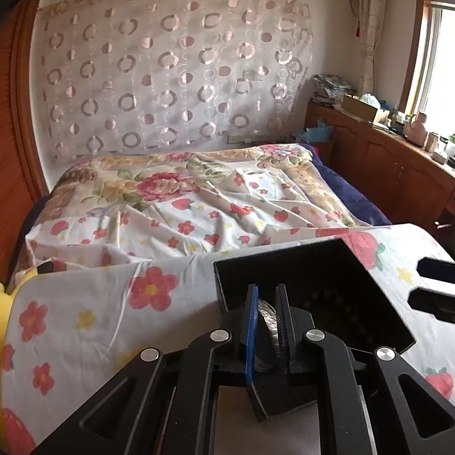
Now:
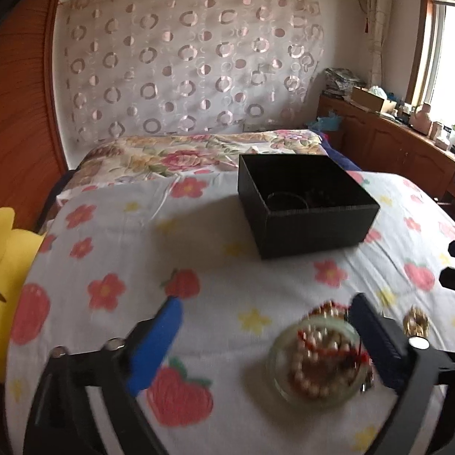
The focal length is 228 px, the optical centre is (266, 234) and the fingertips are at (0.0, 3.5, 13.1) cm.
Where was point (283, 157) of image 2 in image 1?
[272, 255]
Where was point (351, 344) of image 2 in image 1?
out of view
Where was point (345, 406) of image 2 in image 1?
out of view
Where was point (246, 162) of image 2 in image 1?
[220, 272]
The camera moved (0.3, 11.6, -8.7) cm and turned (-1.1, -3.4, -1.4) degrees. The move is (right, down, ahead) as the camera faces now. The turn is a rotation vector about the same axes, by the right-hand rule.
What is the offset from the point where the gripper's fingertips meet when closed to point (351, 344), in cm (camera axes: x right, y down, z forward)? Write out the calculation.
In image 1: out of view, so can't triangulate
Estimated depth ≈ 14.2 cm
Right of the camera ≈ 6.1 cm
Down from the camera ≈ 7.9 cm
Offset = (right, down, depth) - fingertips = (6.1, 7.9, 14.2) - (0.0, 3.5, 13.1) = (6.1, 4.4, 1.1) cm
If I closed now, would that point be between the fingertips? no
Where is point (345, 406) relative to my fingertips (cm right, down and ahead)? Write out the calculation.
In image 1: out of view, so can't triangulate
Estimated depth ≈ 12.5 cm
Right of the camera ≈ 5.8 cm
Down from the camera ≈ 12.6 cm
Offset = (right, down, depth) - fingertips = (5.8, 12.6, 12.5) - (0.0, 3.5, 13.1) = (5.8, 9.1, -0.6) cm
If I closed now, would that point be between the fingertips? no
